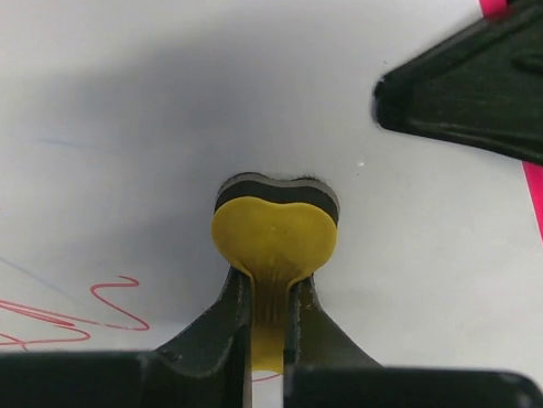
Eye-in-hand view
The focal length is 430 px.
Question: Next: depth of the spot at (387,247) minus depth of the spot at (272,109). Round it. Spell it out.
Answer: Two centimetres

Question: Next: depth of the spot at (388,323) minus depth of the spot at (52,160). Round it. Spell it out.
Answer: Three centimetres

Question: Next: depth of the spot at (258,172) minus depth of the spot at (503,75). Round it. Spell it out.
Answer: Three centimetres

